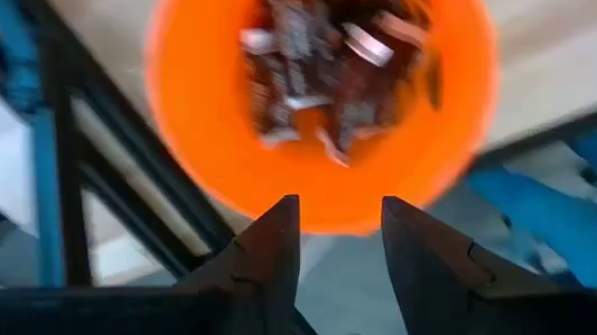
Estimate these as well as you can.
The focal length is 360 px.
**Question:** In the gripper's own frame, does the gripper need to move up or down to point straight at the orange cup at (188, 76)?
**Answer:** It's up in the gripper's frame.

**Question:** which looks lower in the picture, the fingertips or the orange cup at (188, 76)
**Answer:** The fingertips are lower in the picture.

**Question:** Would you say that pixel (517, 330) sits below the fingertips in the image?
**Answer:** Yes.

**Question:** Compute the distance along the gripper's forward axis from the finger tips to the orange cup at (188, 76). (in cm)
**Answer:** 7.3 cm more.

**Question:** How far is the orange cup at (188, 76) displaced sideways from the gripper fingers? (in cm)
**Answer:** Approximately 6.6 cm to the left.

